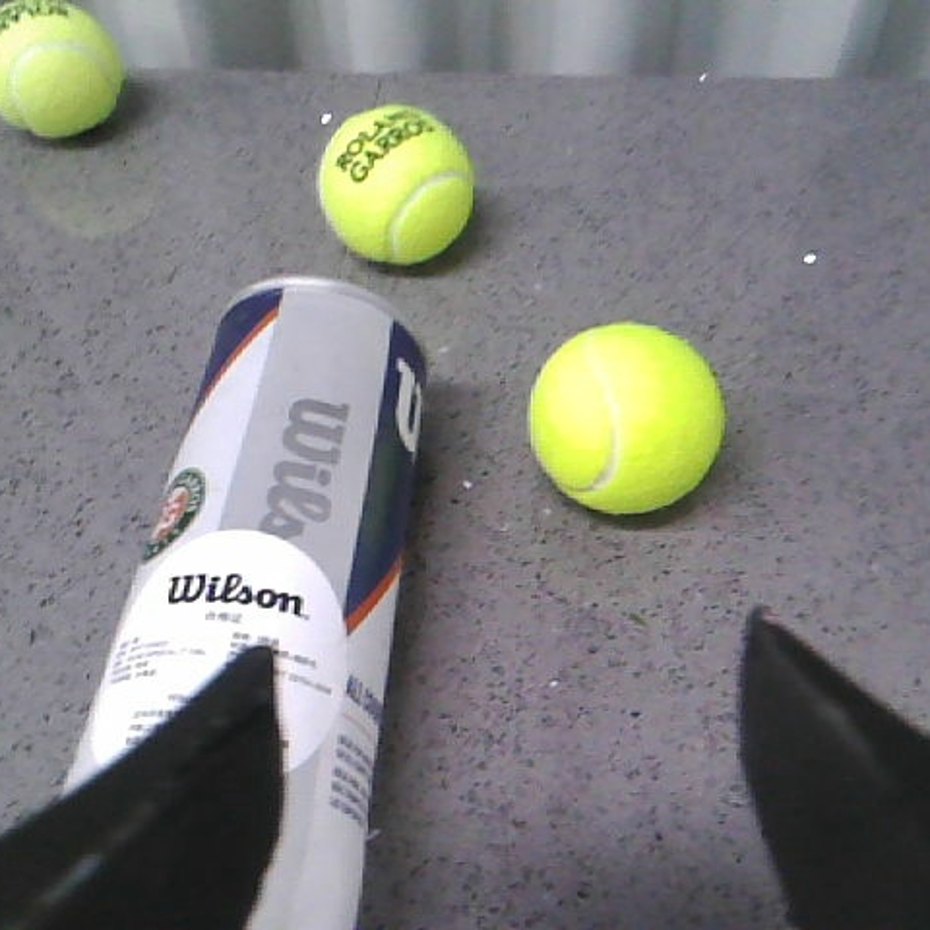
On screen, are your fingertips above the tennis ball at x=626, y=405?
no
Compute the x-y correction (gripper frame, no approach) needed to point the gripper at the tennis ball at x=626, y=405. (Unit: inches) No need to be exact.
right 2 and down 1
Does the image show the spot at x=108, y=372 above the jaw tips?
yes
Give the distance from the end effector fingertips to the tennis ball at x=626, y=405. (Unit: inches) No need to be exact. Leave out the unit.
8
